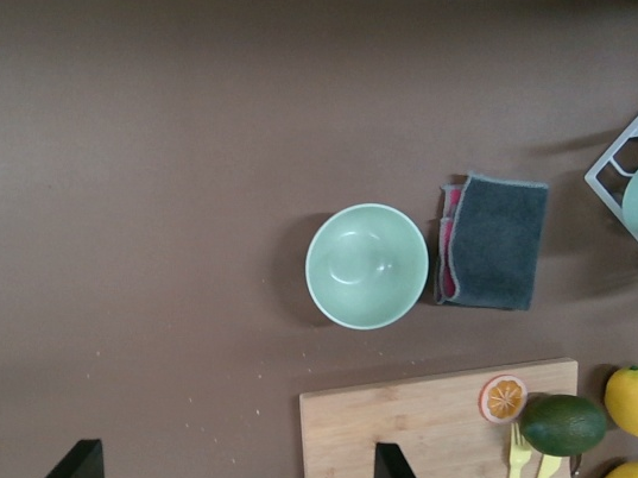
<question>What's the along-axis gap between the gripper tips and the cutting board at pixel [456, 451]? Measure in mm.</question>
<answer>346 millimeters.</answer>
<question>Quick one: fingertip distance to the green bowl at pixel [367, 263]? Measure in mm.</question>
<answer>339 millimeters.</answer>
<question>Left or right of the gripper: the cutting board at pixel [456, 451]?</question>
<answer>Right.</answer>
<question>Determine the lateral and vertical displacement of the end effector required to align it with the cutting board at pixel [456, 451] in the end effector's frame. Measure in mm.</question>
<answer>226 millimeters to the right / 173 millimeters down.</answer>
